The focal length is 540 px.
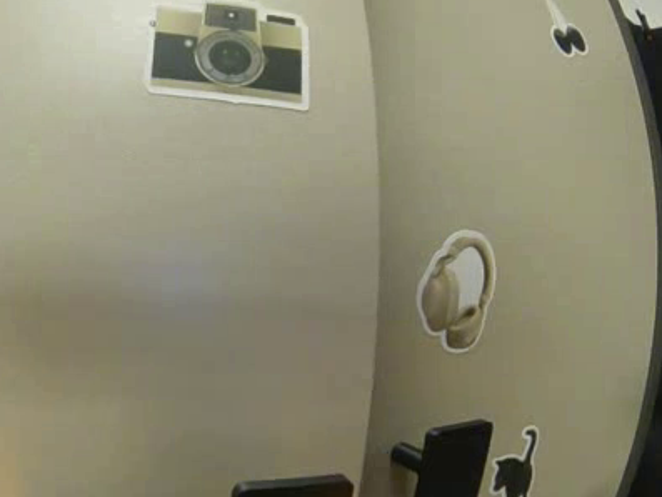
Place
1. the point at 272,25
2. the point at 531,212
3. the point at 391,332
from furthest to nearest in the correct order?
the point at 531,212 > the point at 391,332 > the point at 272,25

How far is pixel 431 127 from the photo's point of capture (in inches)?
8.26

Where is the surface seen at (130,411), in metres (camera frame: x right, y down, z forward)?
(-0.051, 0.049, 0.126)

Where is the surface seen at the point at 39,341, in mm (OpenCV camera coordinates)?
(-73, 27, 119)

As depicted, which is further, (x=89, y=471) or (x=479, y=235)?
(x=479, y=235)

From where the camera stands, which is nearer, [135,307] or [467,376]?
[135,307]

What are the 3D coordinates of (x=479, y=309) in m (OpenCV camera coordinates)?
(0.062, 0.026, 0.212)

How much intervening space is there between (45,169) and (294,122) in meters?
0.071

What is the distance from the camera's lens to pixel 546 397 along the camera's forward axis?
0.230m

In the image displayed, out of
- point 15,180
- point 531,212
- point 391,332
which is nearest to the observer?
point 15,180

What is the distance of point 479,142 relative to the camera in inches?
8.70

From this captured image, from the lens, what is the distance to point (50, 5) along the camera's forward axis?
4.98 inches

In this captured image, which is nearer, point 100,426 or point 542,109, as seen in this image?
point 100,426

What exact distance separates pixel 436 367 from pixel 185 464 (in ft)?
0.351

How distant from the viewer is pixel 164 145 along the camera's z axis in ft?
0.446

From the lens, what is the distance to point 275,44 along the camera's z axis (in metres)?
0.152

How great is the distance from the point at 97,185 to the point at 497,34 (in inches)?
8.32

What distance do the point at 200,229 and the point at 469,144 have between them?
0.131m

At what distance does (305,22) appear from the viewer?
0.518 feet

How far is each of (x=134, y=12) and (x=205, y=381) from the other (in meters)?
0.123

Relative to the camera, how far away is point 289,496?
0.129 metres

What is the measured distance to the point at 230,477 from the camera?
13.6 cm

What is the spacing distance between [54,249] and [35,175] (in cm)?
2.3
